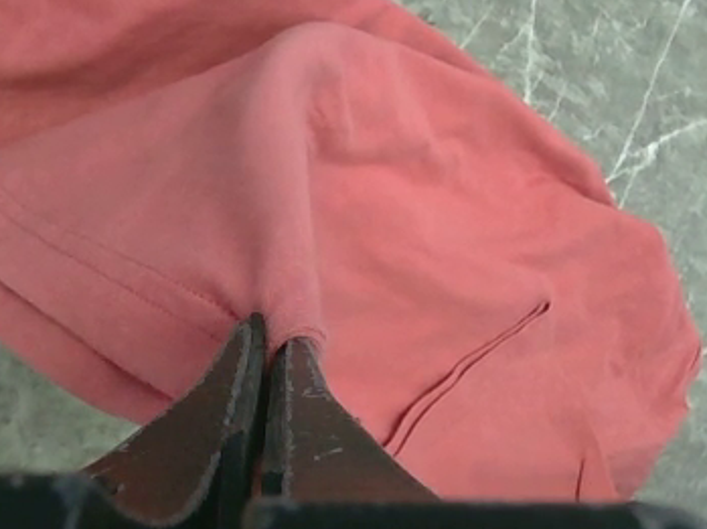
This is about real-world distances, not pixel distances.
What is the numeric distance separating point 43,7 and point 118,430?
184 mm

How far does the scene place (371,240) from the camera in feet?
1.327

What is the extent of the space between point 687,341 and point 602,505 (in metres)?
0.615

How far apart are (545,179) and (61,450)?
0.317m

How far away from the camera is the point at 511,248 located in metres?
0.477

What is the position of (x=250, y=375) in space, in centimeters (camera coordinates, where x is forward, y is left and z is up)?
(11.5, 1.5, -1.6)

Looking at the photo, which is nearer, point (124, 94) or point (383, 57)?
point (124, 94)

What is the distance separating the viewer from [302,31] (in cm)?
33.9

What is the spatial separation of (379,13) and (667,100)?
1.002 ft

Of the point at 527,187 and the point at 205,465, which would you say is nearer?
the point at 205,465

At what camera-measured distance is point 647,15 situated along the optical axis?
0.576 metres

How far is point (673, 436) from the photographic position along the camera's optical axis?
1.983ft

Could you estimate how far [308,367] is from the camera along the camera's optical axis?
0.119m

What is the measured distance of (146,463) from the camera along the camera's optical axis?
8.2 cm

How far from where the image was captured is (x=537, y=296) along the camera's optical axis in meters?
0.494

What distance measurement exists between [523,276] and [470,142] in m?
0.093

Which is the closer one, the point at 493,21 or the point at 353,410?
the point at 353,410

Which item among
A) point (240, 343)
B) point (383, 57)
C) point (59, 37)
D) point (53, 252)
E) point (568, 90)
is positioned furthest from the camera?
point (568, 90)

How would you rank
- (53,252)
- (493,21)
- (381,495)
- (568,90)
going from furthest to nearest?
(568,90) → (493,21) → (53,252) → (381,495)

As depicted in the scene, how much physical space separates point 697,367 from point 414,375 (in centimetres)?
28.4

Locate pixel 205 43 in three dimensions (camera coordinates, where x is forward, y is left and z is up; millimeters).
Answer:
(336, 64, 95)

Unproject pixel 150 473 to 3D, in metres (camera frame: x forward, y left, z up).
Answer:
(0.079, 0.020, -0.021)

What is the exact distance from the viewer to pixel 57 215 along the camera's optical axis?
0.920 ft
